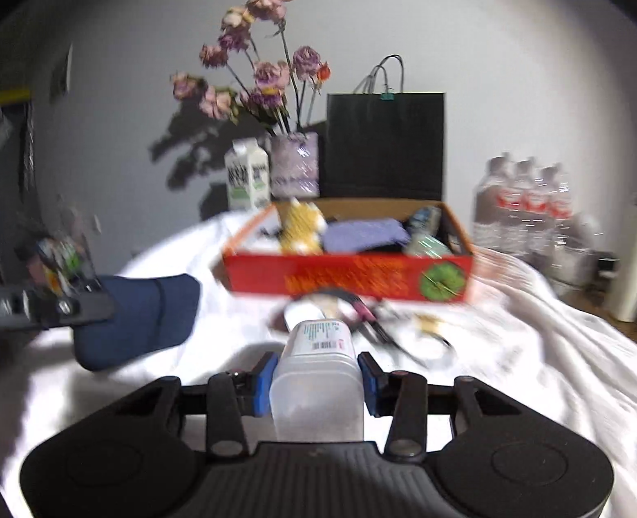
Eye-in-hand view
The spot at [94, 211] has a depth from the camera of 126.1 cm.
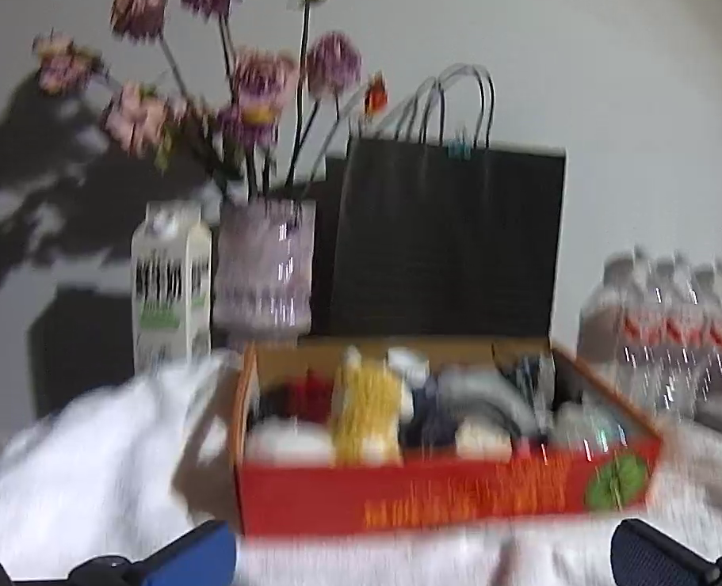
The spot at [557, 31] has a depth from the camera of 69.9 cm.
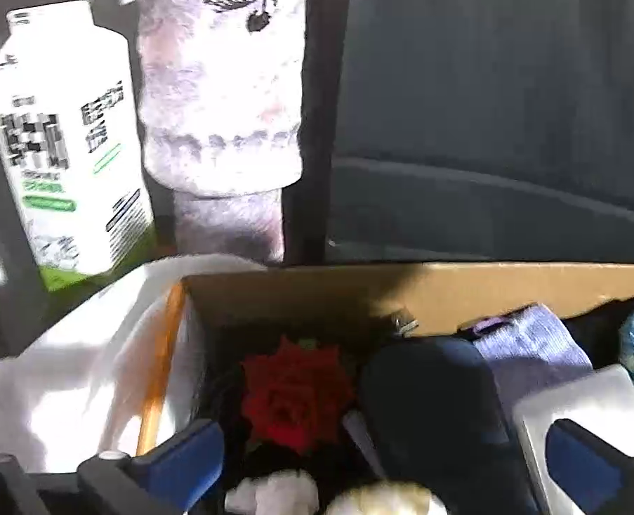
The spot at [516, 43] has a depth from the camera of 26.6 cm.
